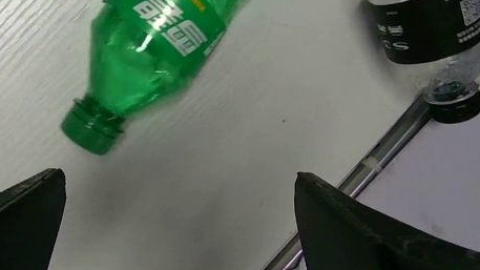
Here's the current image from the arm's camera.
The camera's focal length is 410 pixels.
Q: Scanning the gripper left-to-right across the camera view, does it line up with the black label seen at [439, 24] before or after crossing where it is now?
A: After.
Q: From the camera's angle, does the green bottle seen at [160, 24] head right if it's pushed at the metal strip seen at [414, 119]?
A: Yes.
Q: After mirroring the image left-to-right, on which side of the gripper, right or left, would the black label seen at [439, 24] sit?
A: Left.
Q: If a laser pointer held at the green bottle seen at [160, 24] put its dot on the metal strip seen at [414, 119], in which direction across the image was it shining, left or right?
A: Right.
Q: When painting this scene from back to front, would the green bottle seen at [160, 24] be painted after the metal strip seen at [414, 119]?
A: Yes.
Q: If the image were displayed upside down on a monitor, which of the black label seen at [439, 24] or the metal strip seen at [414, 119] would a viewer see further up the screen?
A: The metal strip.
